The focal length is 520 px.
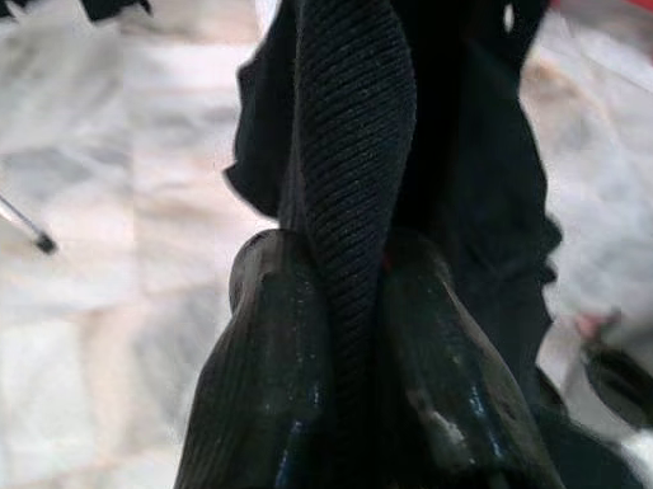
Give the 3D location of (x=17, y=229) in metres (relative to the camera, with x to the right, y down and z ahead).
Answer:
(-0.555, -0.027, 0.897)

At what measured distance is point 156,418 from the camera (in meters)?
0.804

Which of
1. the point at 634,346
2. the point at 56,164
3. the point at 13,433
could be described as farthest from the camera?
the point at 56,164

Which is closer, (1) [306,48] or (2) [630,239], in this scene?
(1) [306,48]

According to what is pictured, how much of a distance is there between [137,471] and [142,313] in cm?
24.1

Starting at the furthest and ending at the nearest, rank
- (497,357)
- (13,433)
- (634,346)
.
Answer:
(13,433)
(634,346)
(497,357)

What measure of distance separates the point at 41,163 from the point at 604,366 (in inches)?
37.56

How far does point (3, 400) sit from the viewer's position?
809 millimetres

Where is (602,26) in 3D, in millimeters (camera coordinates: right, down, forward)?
(570, -452, 1070)

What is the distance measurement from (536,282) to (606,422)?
12.02 inches

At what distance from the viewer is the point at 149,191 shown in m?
0.925

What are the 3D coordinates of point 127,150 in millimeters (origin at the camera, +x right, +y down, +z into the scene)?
(-376, -178, 952)

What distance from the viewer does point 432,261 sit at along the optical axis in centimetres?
7.3

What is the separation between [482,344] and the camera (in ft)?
0.206

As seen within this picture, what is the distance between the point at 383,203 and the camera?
7.0 centimetres

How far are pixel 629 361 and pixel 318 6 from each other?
412 millimetres

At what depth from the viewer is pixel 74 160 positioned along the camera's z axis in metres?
0.945

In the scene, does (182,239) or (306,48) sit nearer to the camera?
(306,48)

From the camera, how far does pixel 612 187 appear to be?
3.125ft

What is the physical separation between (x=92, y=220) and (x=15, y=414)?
0.337 metres

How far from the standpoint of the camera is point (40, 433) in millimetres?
795

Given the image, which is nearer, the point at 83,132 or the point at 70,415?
the point at 70,415

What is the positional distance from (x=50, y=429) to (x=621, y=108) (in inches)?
45.64
